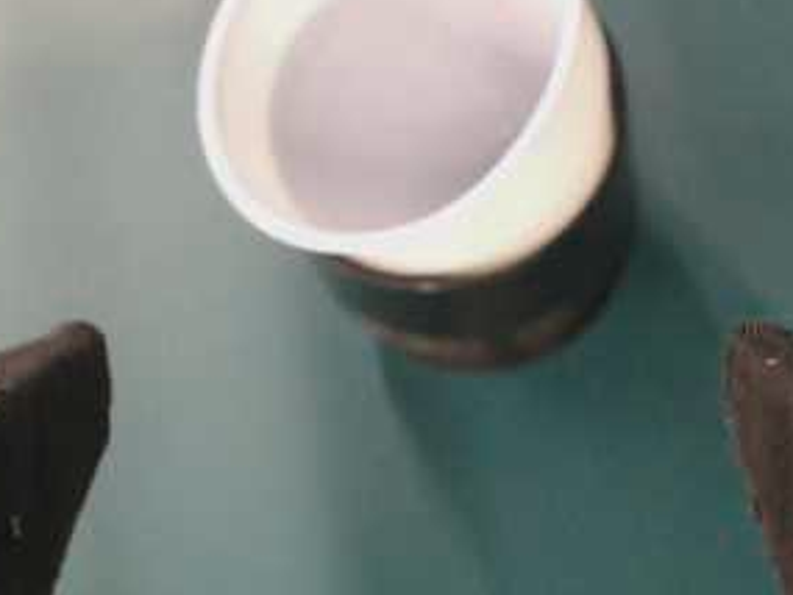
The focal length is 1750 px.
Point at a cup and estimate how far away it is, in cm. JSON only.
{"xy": [410, 95], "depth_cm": 36.2}
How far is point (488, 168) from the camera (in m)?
0.37
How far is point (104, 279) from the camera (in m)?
0.41
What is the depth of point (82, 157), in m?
0.42
